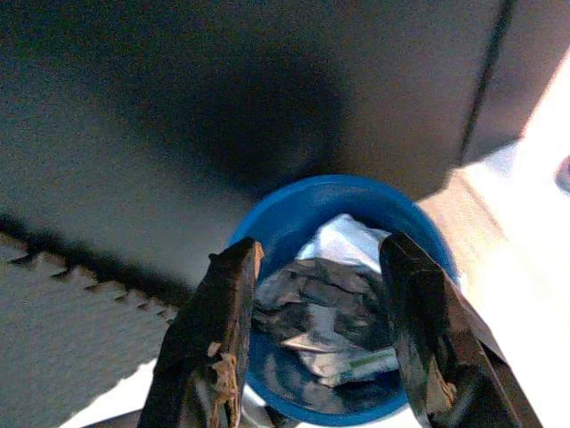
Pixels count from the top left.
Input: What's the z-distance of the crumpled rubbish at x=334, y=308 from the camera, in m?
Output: 0.454
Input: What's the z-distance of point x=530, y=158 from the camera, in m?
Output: 0.666
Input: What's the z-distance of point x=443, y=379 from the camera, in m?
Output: 0.065
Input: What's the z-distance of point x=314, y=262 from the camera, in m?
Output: 0.468
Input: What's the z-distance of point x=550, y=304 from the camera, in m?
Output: 0.563
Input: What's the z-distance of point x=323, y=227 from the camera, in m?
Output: 0.492
